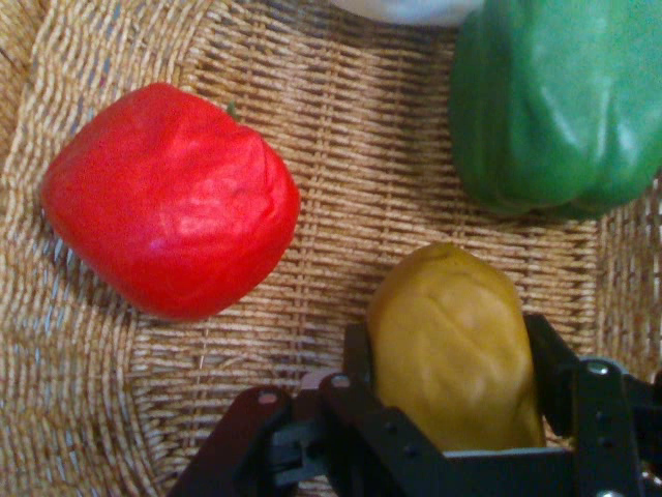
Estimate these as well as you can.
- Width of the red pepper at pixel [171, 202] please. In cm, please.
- 7.2 centimeters
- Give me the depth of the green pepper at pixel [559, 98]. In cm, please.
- 19.7 centimeters
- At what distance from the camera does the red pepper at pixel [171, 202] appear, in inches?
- 7.1 inches
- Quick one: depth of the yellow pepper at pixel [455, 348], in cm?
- 15.8 centimeters
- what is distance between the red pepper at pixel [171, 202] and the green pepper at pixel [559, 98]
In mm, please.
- 123 millimeters
